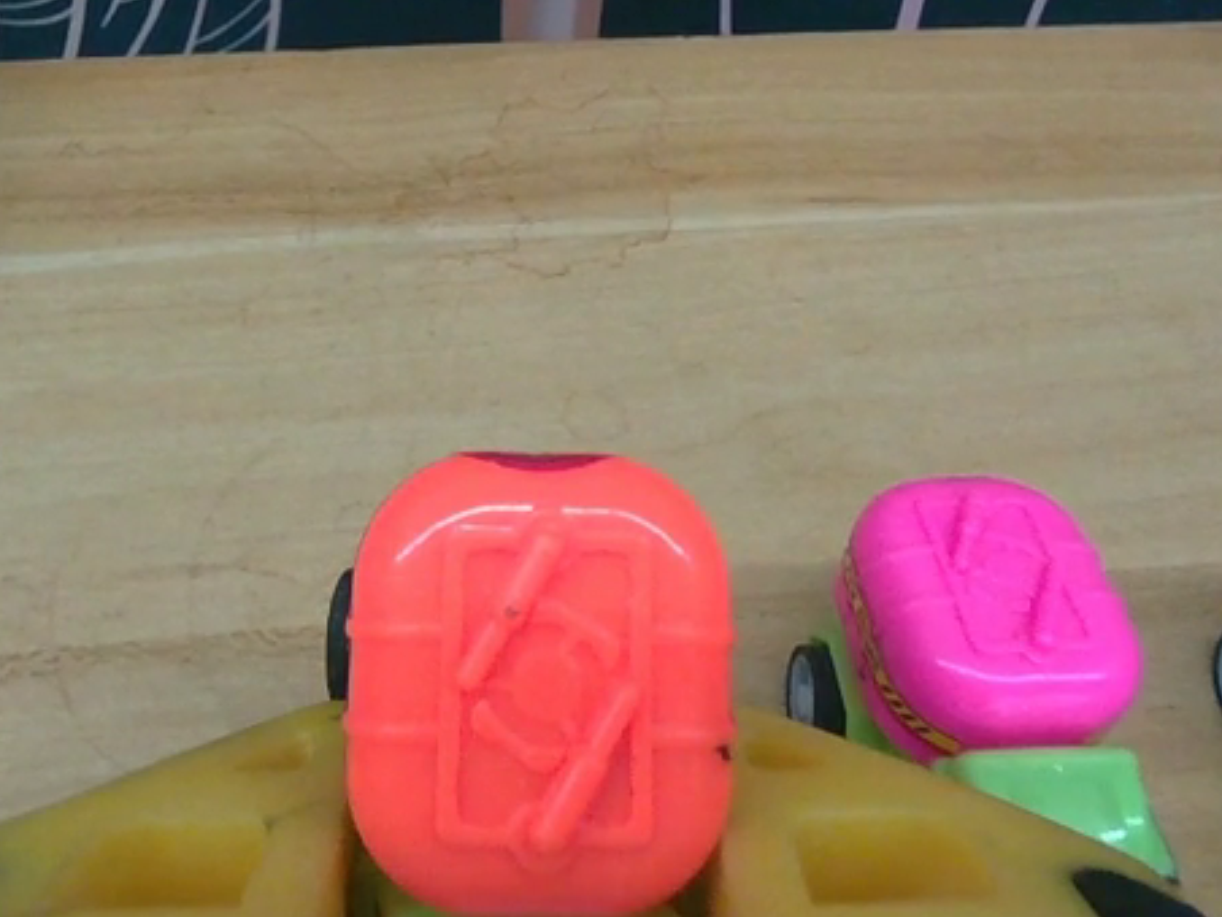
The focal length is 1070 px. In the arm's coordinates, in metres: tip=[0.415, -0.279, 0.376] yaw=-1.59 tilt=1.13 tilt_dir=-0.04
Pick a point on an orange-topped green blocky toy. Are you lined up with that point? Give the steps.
Orange-topped green blocky toy: pixel (539, 818)
Where the gripper would land if lowered vertically: (511, 755)
Gap right in the picture ≈ -0.001 m
Gap up in the picture ≈ -0.013 m
Picture right, in the arm's axes = (cos(yaw), sin(yaw)) = (cos(-1.59), sin(-1.59)) = (-0.019, -1.000)
Picture up, in the arm's axes = (-sin(yaw), cos(yaw)) = (1.000, -0.019)
Move = gap right * picture right + gap up * picture up = -0.001 * (-0.019, -1.000) + (-0.013) * (1.000, -0.019) = (-0.013, 0.001) m
New position = tip + move = (0.415, -0.279) + (-0.013, 0.001) = (0.402, -0.278) m
Distance to move = sqrt((-0.013)^2 + 0.001^2) = 0.013 m
Lined up (within 0.02 m)? 0.013 < 0.02, so yes
